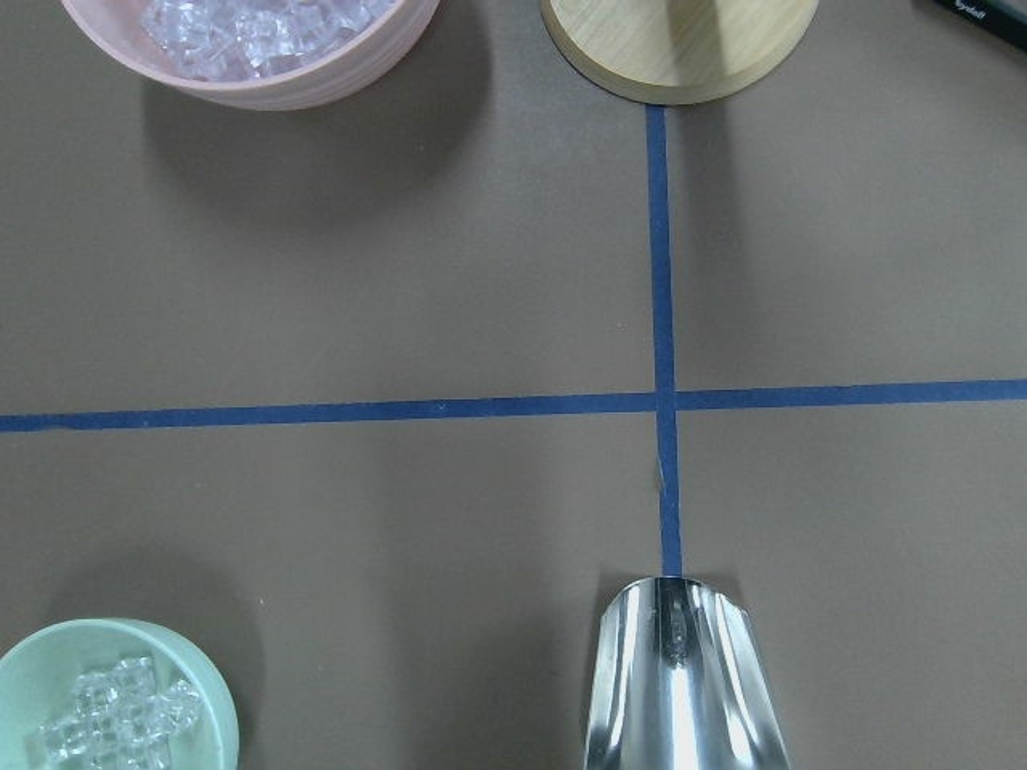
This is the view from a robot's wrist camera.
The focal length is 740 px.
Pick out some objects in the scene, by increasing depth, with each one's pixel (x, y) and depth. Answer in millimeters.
1. pink bowl: [113, 24]; 352 mm
2. round wooden stand: [657, 52]; 387 mm
3. light green bowl: [37, 676]; 390 mm

